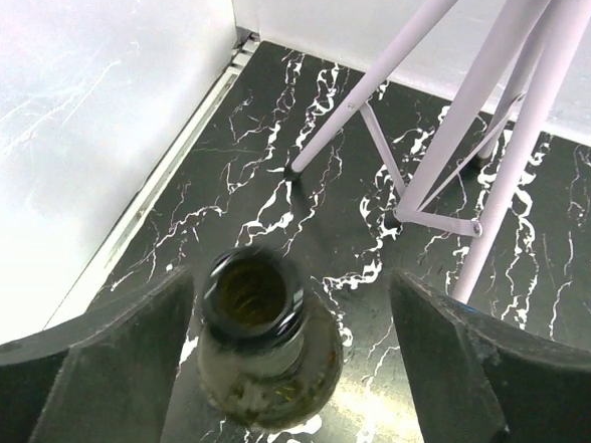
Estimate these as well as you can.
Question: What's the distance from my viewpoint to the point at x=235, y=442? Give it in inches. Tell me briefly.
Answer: The estimated depth of the point at x=235, y=442 from the camera is 13.1 inches.

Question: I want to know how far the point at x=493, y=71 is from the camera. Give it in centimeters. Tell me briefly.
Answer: Seen from the camera, the point at x=493, y=71 lies at a depth of 23.0 centimeters.

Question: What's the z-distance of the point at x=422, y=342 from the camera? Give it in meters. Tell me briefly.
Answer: Relative to the camera, the point at x=422, y=342 sits at a depth of 0.111 meters.

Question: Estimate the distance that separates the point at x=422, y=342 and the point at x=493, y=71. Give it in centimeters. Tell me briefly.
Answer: Going straight from the point at x=422, y=342 to the point at x=493, y=71 covers 18.8 centimeters.

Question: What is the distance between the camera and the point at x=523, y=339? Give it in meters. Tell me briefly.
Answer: The estimated depth of the point at x=523, y=339 from the camera is 0.081 meters.

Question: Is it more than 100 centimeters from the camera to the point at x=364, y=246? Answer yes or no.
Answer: no

